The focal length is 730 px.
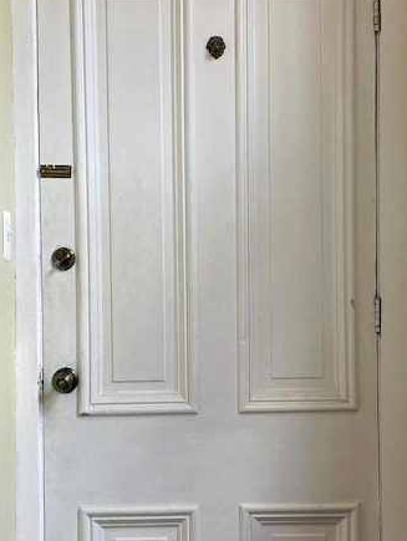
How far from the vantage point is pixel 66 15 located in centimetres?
187

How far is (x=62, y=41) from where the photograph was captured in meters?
1.87

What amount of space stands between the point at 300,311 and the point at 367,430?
0.35 metres

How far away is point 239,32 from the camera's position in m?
1.88

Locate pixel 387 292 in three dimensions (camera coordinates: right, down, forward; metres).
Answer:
(0.47, 0.06, 1.86)

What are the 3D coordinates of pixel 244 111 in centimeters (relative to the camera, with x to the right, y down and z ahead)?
(10, -40, 188)

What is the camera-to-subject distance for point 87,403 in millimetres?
1860

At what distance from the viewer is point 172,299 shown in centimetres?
187

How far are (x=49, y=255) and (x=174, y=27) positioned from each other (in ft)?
2.17

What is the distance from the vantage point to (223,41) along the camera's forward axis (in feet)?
6.15

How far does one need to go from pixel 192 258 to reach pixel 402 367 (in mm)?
600

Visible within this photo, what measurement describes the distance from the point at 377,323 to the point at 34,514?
997mm

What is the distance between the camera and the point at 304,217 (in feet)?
6.16

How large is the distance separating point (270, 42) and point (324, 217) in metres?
0.46

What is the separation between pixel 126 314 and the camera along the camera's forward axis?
1.87 meters

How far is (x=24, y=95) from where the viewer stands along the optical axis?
186 cm

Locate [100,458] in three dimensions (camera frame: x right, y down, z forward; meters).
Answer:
(-0.26, 0.48, 1.86)

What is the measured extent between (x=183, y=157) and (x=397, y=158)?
0.54 meters
